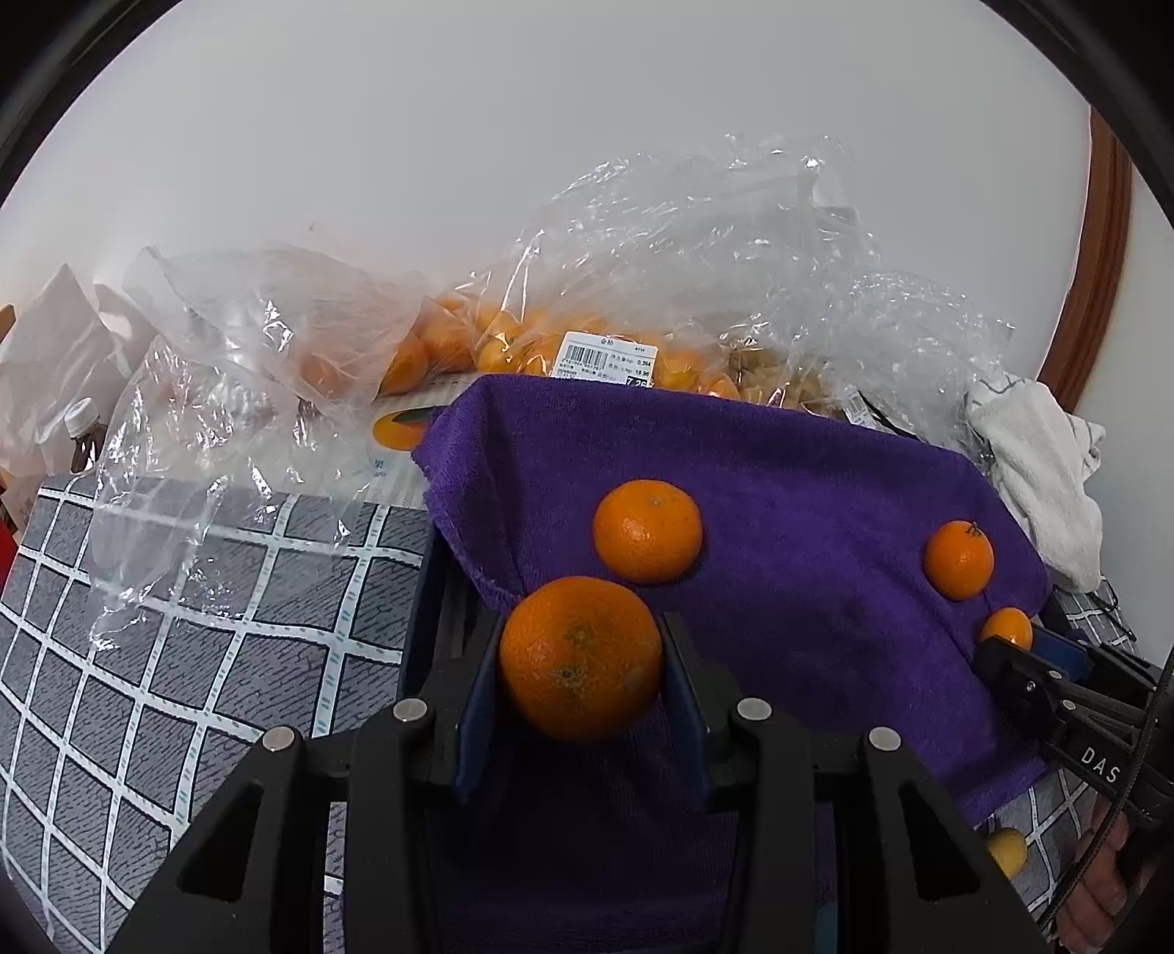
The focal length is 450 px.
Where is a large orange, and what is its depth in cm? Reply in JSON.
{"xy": [580, 657], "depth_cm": 9.0}
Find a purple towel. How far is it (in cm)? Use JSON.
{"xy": [807, 514], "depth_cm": 20.9}
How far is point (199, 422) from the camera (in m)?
0.154
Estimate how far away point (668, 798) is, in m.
0.108
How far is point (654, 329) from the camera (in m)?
0.281
